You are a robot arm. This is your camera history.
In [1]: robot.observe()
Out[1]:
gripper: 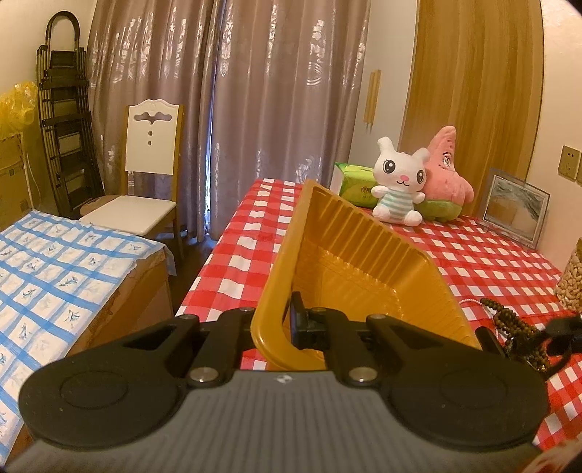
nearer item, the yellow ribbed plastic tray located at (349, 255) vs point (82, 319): The yellow ribbed plastic tray located at (349, 255)
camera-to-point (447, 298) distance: 10.2 inches
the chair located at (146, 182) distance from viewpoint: 63.8 inches
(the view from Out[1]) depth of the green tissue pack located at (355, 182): 23.8 inches
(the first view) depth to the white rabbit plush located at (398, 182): 21.3 inches
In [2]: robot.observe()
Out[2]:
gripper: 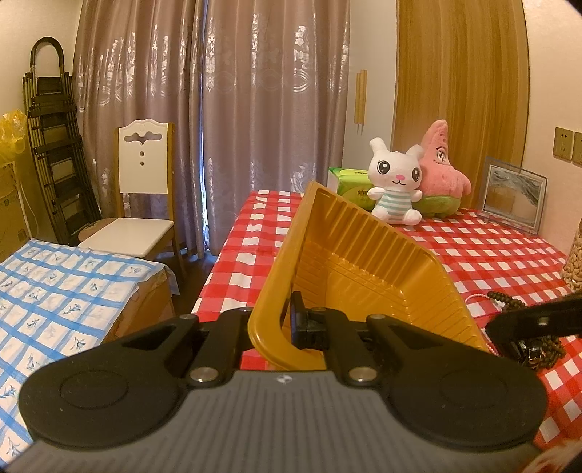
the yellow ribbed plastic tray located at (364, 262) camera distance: 14.0 inches
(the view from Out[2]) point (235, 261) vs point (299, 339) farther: Point (235, 261)
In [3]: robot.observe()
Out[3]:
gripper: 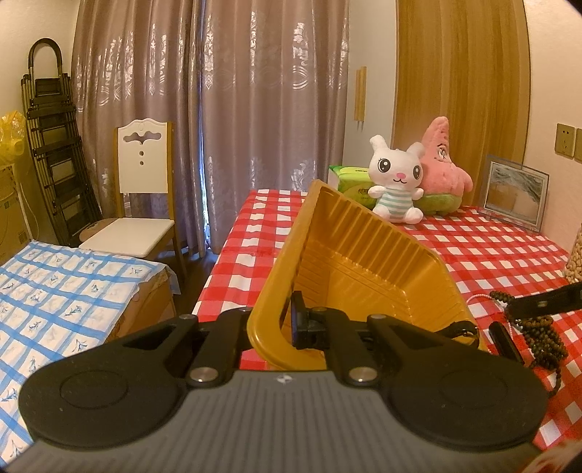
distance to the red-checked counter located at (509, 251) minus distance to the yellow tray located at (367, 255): 4.2 inches
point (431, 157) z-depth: 22.8 inches
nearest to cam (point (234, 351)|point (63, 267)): Point (234, 351)
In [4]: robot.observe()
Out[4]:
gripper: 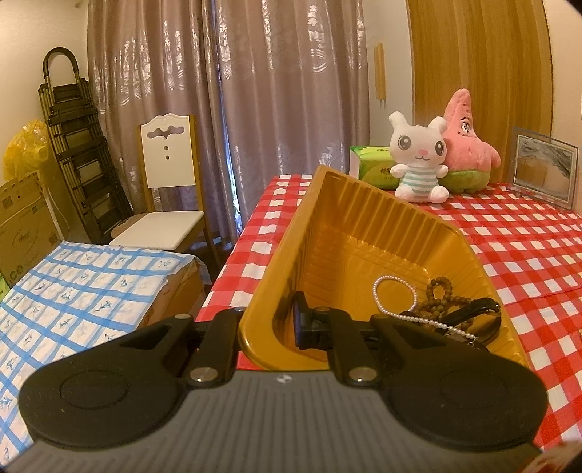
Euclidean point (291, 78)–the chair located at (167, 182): 35.6 inches
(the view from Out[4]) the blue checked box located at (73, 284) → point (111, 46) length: 65.3 inches
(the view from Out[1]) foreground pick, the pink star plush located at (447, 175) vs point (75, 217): The pink star plush located at (447, 175)
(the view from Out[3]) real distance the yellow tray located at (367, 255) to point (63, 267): 41.7 inches
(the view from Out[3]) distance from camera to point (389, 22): 22.0 inches
